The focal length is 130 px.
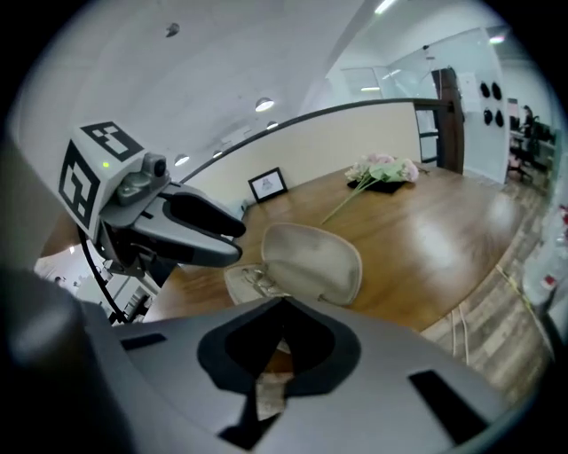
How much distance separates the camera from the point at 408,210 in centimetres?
20.3

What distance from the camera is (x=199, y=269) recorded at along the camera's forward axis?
0.35 meters

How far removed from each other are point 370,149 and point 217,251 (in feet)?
2.38

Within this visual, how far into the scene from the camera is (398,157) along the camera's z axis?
0.52 m

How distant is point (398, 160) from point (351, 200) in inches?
7.05

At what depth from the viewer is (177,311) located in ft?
0.76

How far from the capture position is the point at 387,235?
0.19m

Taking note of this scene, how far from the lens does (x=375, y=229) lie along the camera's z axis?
8.21 inches

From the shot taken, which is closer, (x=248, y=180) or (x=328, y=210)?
(x=328, y=210)

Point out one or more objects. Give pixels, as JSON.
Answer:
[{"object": "case", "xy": [311, 262]}]

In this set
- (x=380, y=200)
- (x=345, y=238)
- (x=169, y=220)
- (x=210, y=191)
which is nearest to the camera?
(x=169, y=220)

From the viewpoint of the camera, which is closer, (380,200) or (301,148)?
(380,200)

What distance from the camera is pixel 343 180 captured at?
44.8 cm

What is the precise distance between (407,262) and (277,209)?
38.6 centimetres

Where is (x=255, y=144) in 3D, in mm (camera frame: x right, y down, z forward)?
(-126, -361, 507)

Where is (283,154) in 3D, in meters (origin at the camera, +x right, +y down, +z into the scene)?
(-0.006, -0.319, 0.532)

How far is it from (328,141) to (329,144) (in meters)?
0.01

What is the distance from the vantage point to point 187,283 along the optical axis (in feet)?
1.01
